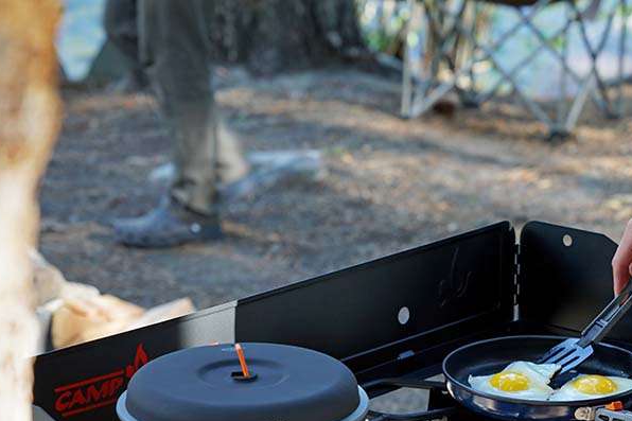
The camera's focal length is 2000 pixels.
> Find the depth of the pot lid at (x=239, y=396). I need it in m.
1.96 m
